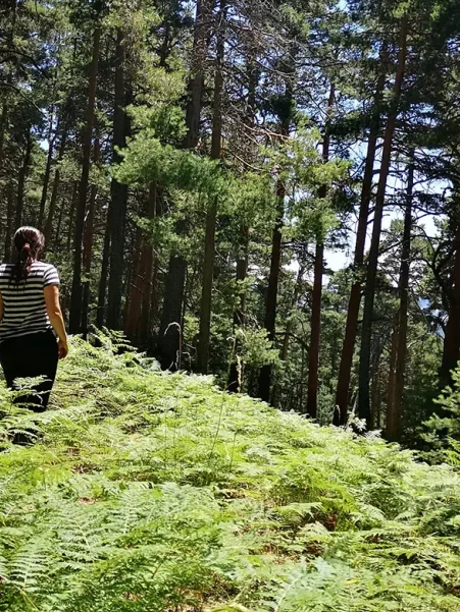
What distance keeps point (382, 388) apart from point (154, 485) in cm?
4293

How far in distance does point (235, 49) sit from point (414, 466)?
1104cm

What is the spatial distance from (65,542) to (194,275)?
24.8 m

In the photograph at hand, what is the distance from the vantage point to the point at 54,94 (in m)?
22.2

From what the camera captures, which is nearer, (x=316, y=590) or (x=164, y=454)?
(x=316, y=590)

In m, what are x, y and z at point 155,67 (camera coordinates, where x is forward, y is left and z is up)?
(13.58, 1.68, 5.39)

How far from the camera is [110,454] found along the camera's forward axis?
4.52 metres

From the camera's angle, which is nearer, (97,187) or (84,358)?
(84,358)

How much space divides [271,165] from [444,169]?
8.19 metres

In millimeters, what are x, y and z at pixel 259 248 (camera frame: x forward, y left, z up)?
(21988, -1050, 2064)

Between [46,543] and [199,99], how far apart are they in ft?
50.6

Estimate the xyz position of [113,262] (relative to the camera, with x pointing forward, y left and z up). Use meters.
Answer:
(20.04, 3.78, 1.45)

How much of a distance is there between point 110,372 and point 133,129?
15.5 metres

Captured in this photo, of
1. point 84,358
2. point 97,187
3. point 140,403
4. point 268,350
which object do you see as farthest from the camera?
point 97,187

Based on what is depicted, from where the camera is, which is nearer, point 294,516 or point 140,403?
point 294,516

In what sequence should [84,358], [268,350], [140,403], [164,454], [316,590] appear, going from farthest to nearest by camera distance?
1. [268,350]
2. [84,358]
3. [140,403]
4. [164,454]
5. [316,590]

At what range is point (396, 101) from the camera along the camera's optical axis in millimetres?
16701

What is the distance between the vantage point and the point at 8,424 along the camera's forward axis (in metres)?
3.82

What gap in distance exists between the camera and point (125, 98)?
21144mm

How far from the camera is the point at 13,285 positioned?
5.13 meters

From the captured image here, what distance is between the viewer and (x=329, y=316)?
34015 millimetres

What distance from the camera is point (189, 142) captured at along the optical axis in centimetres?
1689

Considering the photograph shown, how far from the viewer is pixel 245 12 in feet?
43.4
